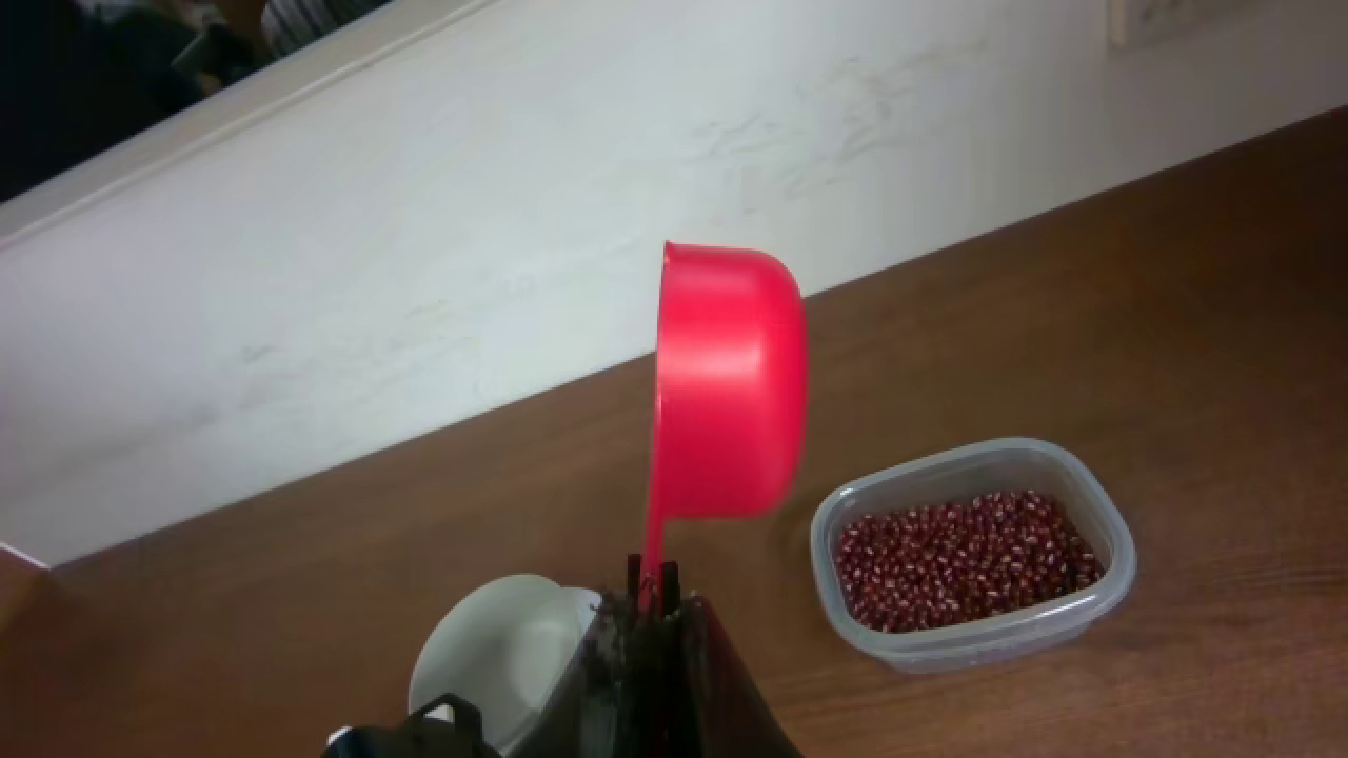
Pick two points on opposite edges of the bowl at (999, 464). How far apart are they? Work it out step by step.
True size ≈ 16.1 cm
Edges: (822, 598), (1118, 515)
Size in the image = √((1118 − 822)² + (598 − 515)²) = 307 px
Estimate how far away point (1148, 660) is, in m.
0.366
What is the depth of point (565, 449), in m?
0.687
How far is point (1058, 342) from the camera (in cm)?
54.6
